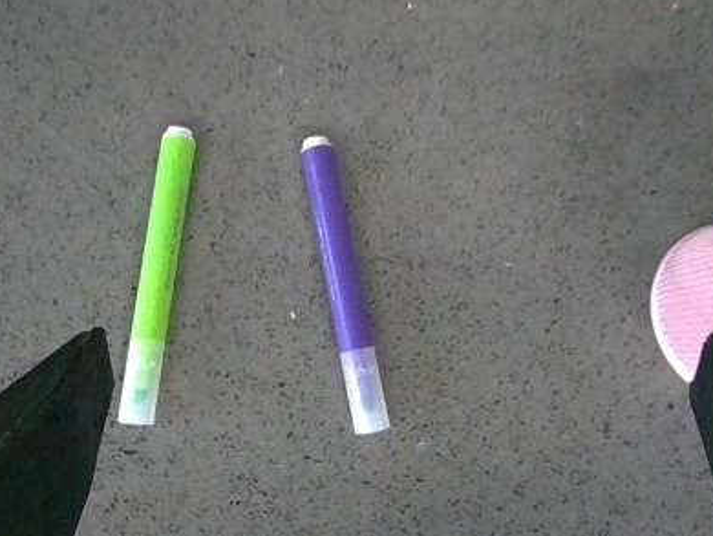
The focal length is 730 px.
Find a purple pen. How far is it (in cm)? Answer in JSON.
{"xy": [320, 169], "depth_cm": 32.7}
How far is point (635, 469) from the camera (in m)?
0.305
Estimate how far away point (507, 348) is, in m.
0.318
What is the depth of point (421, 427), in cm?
31.0
